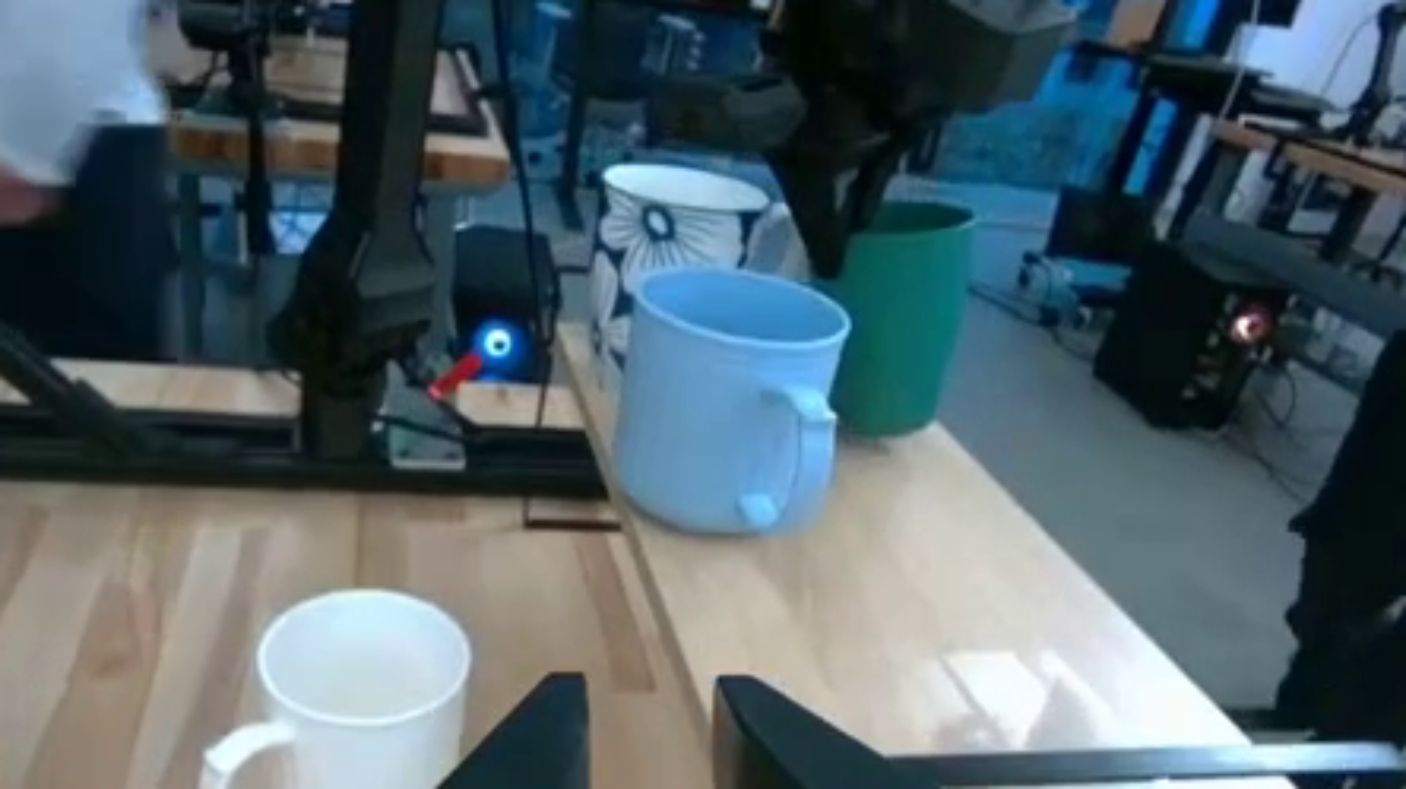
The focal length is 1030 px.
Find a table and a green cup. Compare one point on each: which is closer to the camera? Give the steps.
Table: pixel (109, 625), depth ≈ 55.4 cm
Green cup: pixel (916, 305), depth ≈ 46.6 cm
Comparison: 46.6 < 55.4
Closer: green cup
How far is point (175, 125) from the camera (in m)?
1.505
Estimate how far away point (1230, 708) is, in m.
2.042
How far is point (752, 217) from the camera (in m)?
0.474
